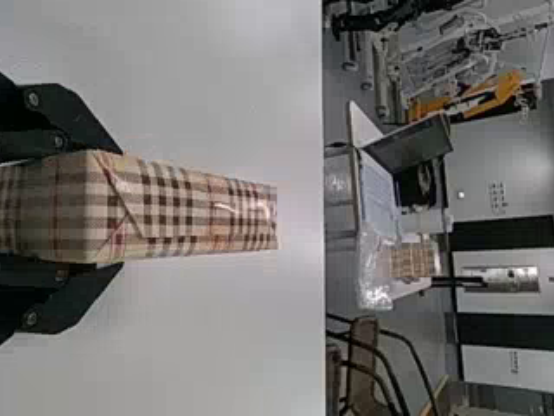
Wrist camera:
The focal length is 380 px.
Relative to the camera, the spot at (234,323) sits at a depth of 0.329 m.
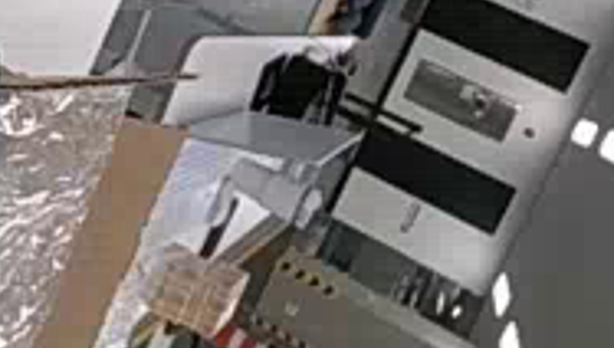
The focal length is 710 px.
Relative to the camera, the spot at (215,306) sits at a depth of 1.312 m.
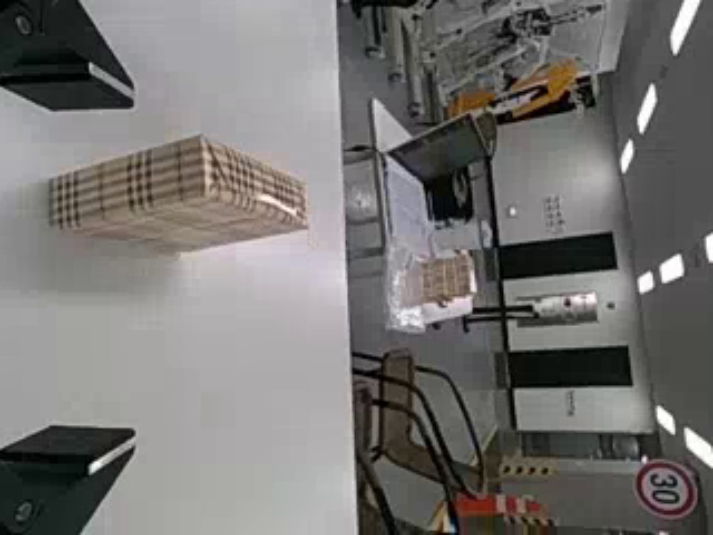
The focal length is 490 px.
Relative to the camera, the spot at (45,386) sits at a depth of 0.258 m.
